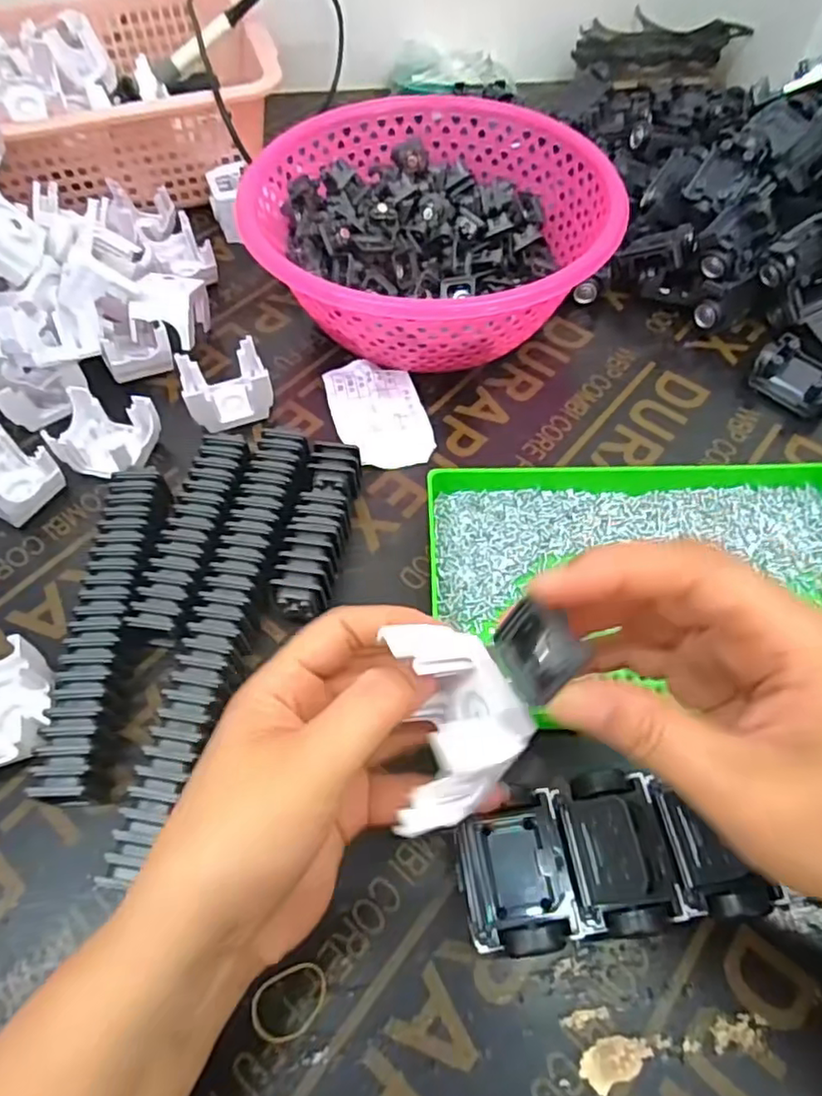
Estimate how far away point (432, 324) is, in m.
0.423
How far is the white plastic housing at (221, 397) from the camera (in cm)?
43.7
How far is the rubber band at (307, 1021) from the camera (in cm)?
26.7
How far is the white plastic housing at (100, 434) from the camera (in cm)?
41.0
